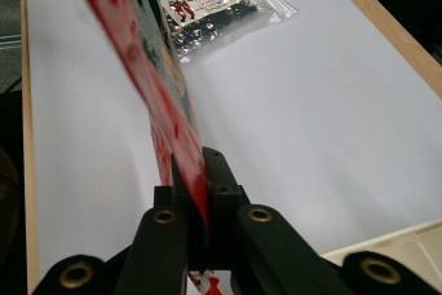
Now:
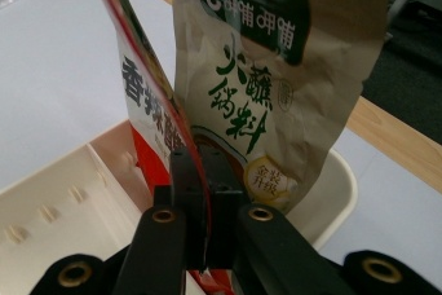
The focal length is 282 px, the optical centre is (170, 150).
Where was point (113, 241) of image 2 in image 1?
out of view
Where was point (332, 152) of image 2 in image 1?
out of view
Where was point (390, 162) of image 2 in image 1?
out of view
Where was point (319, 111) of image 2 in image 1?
out of view
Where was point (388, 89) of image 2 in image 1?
out of view
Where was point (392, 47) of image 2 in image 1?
out of view
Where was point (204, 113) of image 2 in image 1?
out of view
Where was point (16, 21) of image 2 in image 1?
[272, 49]
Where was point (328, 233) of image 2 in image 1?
out of view
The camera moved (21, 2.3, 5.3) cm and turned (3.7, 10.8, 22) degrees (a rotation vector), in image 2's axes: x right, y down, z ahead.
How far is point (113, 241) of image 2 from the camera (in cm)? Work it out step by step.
Same point in image 1: out of view, so can't triangulate
Depth by eye ≈ 20.9 cm
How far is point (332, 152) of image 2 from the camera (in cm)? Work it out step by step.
Same point in image 1: out of view, so can't triangulate
Depth by eye ≈ 14.9 cm
